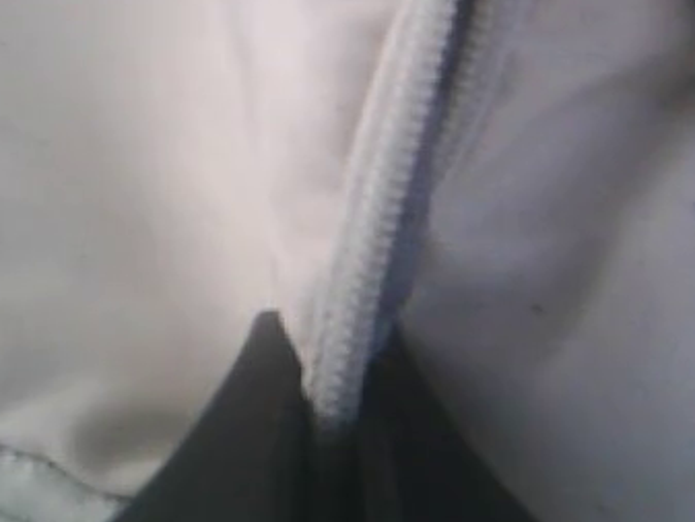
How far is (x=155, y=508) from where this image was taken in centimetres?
7.9

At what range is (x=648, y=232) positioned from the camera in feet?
0.39

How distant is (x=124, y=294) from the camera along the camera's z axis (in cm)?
14.9

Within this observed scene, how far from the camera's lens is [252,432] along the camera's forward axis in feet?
0.30

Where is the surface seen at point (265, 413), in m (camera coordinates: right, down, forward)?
(-0.007, 0.014, 0.094)

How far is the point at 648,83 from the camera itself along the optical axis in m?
0.11

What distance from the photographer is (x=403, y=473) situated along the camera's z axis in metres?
0.09

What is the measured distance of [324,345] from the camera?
0.11 meters

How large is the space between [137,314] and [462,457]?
0.238 ft

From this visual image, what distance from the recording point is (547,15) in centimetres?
10.3

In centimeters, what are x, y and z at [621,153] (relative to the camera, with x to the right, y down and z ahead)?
(3.1, -1.2, 11.6)

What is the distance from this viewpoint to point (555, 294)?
123 mm

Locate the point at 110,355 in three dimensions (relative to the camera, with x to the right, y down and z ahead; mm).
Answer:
(-35, 14, 151)
